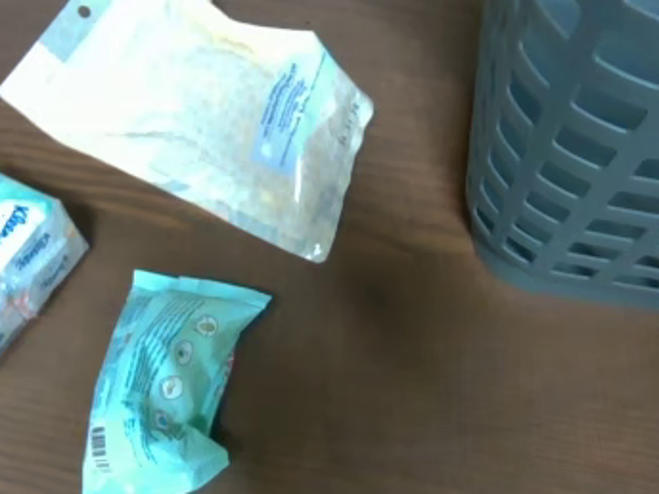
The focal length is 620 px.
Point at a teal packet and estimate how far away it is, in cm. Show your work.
Pixel: (156, 458)
Edges: (97, 379), (214, 409)
Apparent span = sqrt((214 - 97)^2 + (409 - 379)^2) = 121 px
Real span ≈ 6.1 cm
Distance = focal length * real span / apparent span = 620 * 6.1 / 121 = 31.3 cm
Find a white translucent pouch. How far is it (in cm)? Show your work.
Pixel: (205, 100)
Edges: (53, 22), (352, 165)
Apparent span = sqrt((352 - 53)^2 + (165 - 22)^2) = 331 px
Real span ≈ 21.7 cm
Distance = focal length * real span / apparent span = 620 * 21.7 / 331 = 40.6 cm
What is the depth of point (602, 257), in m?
0.294
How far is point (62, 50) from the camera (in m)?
0.400
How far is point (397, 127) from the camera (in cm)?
40.9
